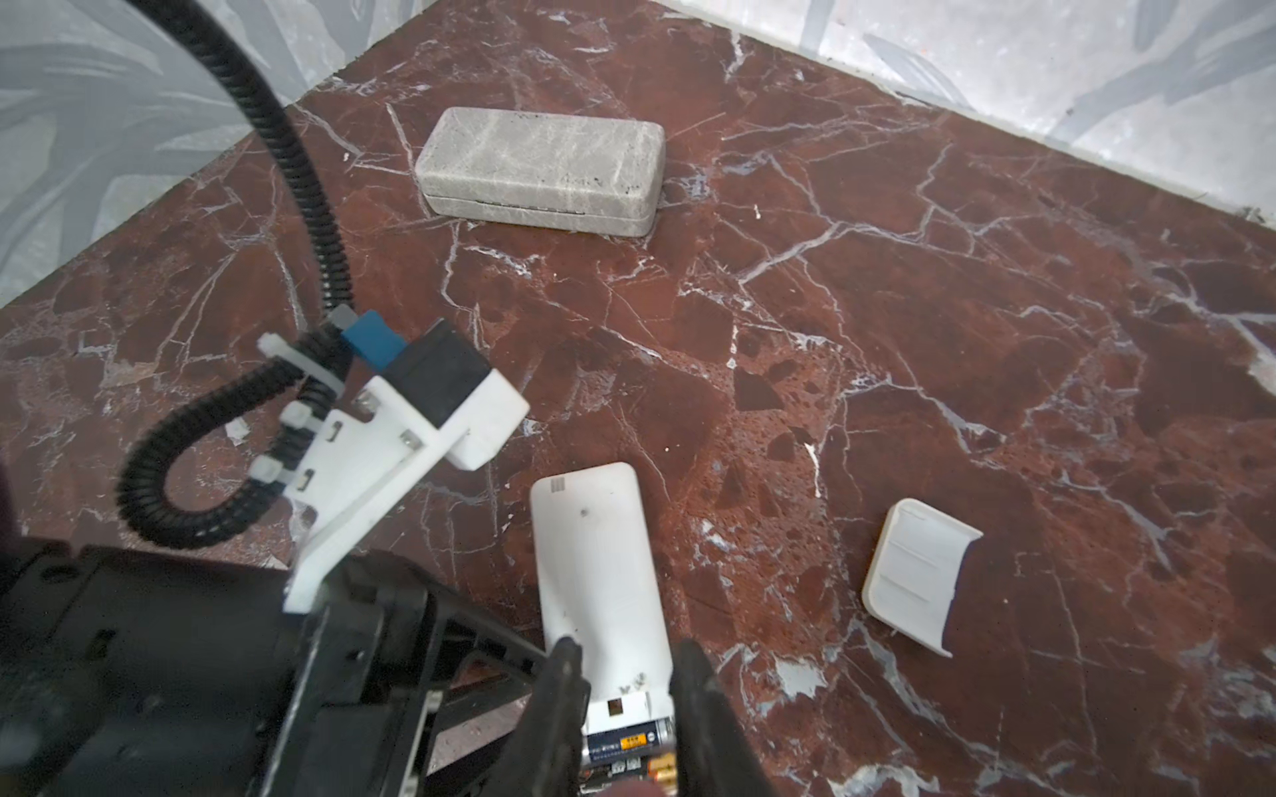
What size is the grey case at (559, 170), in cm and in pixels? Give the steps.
Real size ≈ 16.3 cm
Opposite edges: (420, 155), (661, 182)
Size in the image = sqrt((661 - 420)^2 + (182 - 155)^2) = 243 px
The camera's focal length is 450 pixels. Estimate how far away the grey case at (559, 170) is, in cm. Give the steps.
Depth = focal length * real size / size in the image = 450 * 16.3 / 243 = 30.2 cm
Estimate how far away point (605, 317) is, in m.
0.281
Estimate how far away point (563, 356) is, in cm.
27.2
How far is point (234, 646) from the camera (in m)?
0.112
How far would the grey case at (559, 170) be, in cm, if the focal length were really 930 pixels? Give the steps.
Depth = focal length * real size / size in the image = 930 * 16.3 / 243 = 62.4 cm
